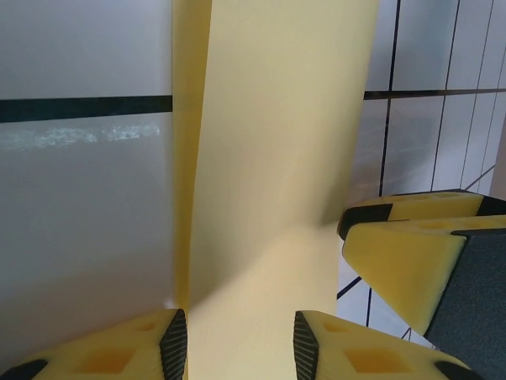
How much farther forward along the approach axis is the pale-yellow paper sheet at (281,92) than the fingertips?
0.047 m
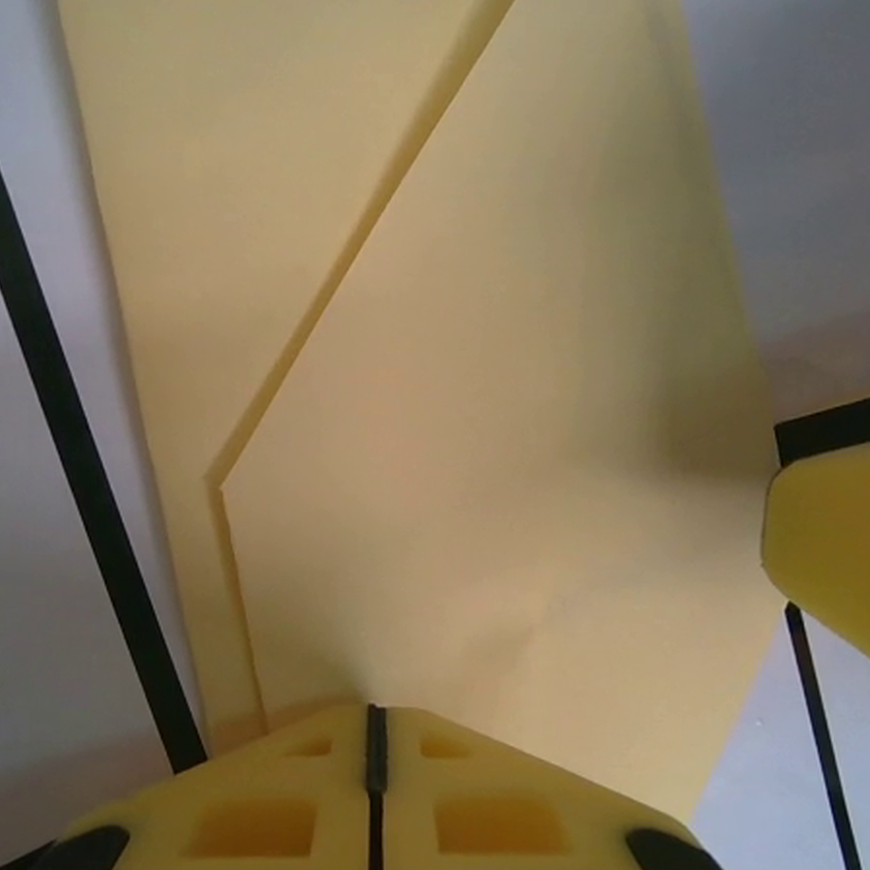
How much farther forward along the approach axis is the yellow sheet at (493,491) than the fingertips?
0.023 m
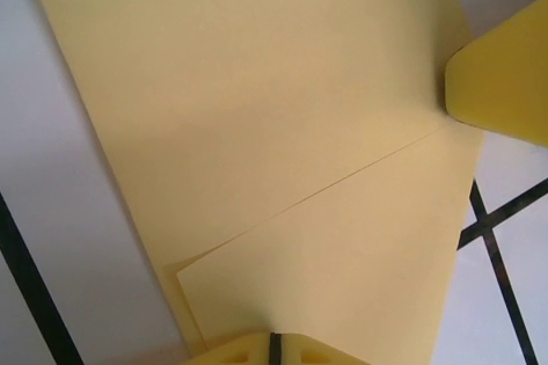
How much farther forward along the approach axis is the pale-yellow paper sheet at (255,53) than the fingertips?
0.030 m
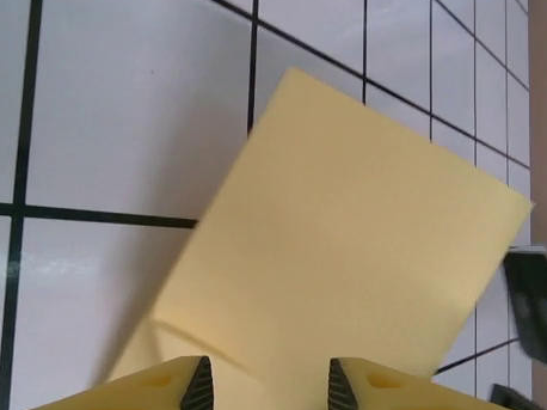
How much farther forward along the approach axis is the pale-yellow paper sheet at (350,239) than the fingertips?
0.065 m
